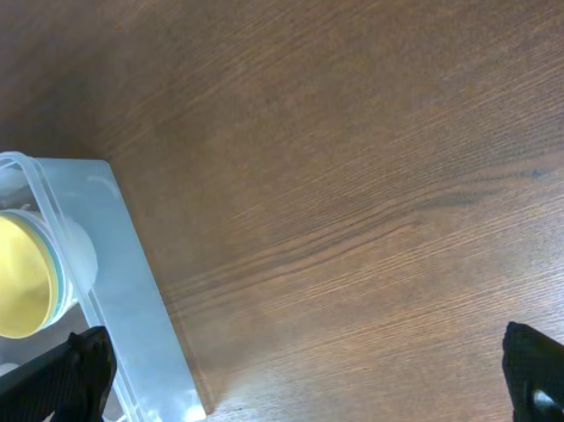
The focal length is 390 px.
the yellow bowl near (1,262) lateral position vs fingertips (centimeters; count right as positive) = -28
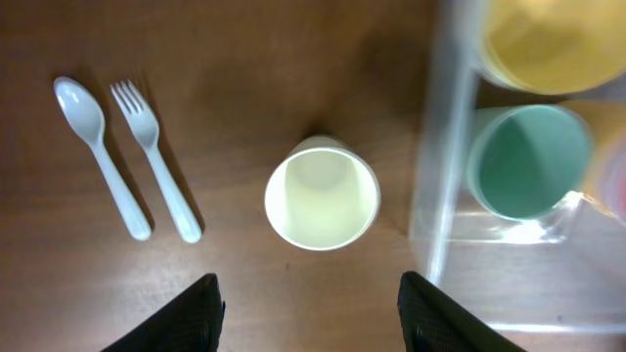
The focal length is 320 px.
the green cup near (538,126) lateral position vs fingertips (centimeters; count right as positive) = +14
